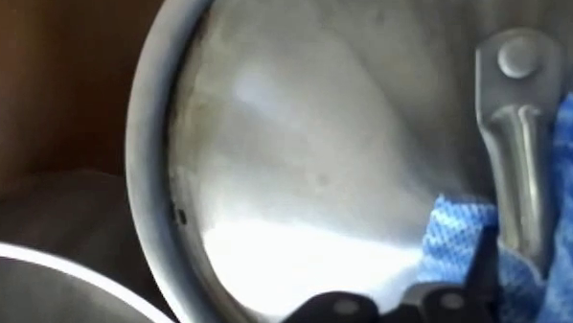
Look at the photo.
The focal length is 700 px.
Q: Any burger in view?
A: No.
Q: Locate the silver lid with one point. If it isn't there, say 'unknown'.
A: column 347, row 156
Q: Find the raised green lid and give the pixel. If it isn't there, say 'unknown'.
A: unknown
